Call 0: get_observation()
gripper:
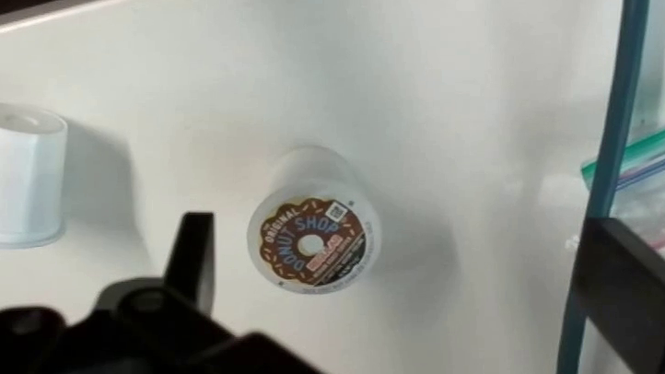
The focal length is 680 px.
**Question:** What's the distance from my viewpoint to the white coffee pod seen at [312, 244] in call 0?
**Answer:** That's 24.0 cm.

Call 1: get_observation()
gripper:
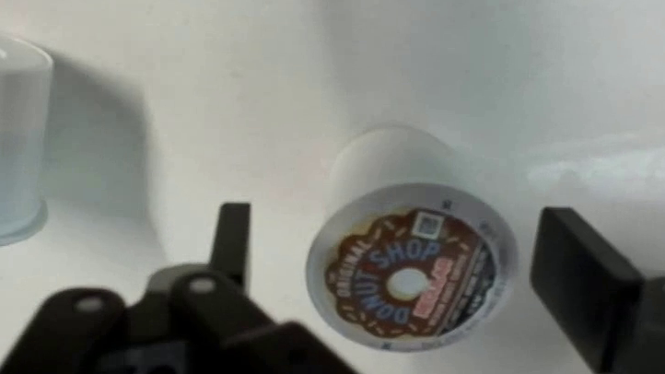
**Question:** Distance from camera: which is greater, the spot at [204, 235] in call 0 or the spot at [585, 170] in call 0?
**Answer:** My answer is the spot at [585, 170] in call 0.

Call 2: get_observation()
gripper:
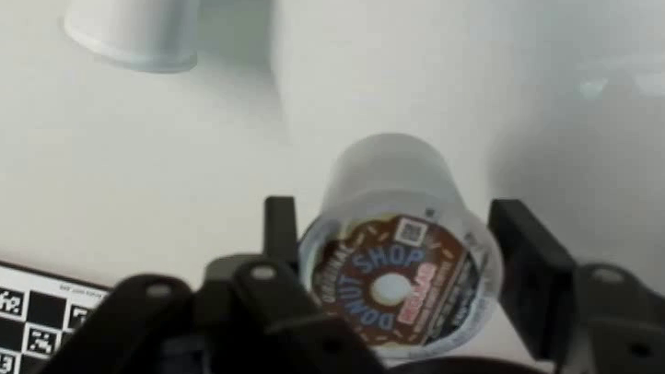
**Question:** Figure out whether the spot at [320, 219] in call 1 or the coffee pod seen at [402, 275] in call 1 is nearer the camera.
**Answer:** The coffee pod seen at [402, 275] in call 1 is closer to the camera.

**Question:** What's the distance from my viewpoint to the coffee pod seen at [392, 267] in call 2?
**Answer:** It's roughly 14.8 cm from the lens.

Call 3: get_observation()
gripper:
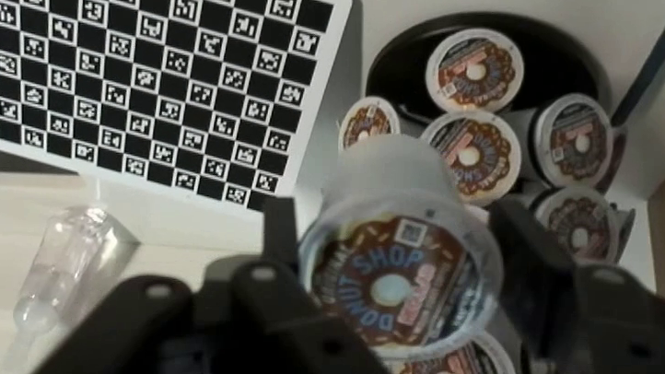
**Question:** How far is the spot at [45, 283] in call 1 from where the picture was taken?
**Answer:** Close to 21.6 cm.

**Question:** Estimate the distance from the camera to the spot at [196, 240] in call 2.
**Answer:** Around 32.0 cm.

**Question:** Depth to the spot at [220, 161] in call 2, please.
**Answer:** That's 29.1 cm.

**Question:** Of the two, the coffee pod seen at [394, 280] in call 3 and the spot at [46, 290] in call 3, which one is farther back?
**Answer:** Probably the spot at [46, 290] in call 3.

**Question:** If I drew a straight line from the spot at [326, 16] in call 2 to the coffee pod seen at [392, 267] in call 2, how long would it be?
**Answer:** Roughly 12.8 cm.

